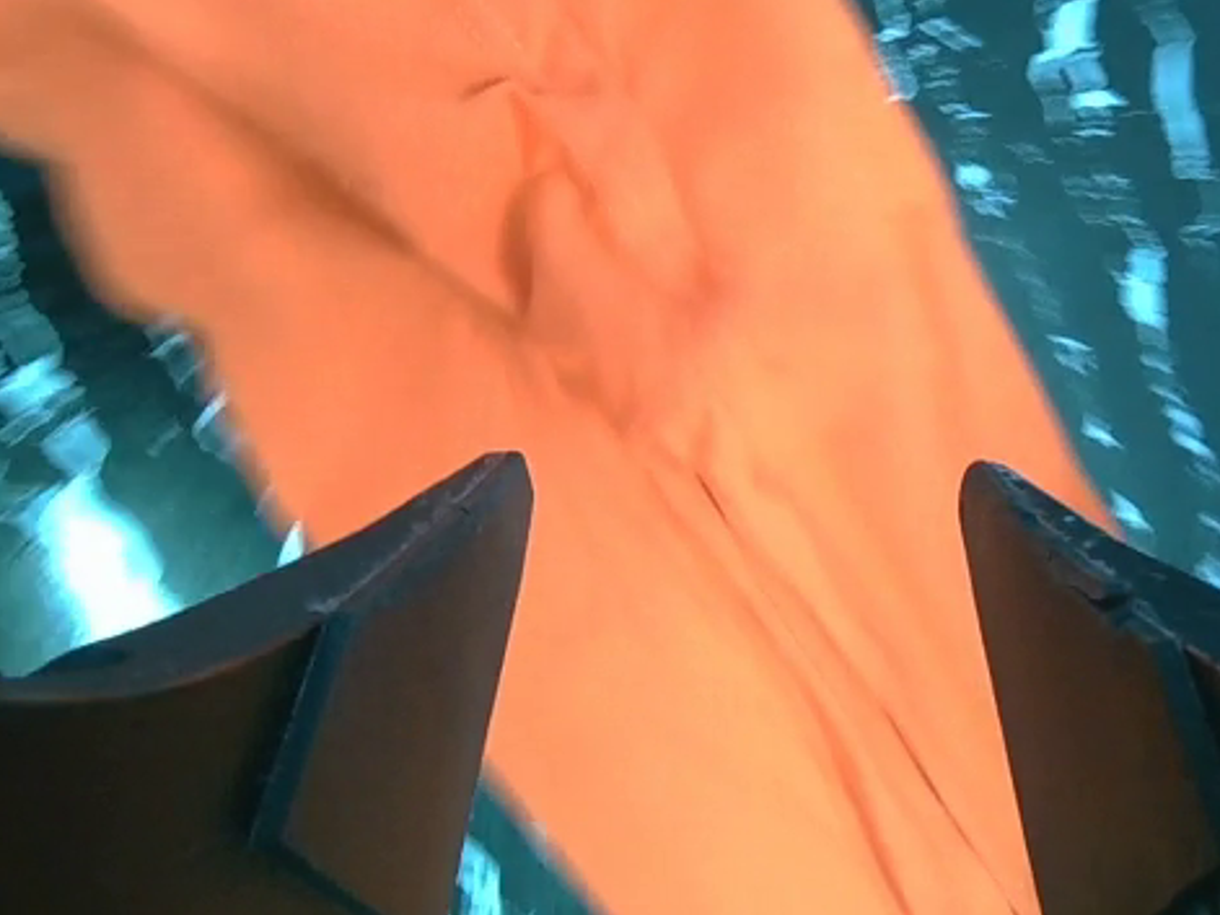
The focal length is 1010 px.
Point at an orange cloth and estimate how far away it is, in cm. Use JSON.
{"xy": [428, 53], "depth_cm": 24.5}
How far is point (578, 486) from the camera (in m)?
0.277
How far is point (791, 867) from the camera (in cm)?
30.6
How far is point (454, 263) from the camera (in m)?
0.252
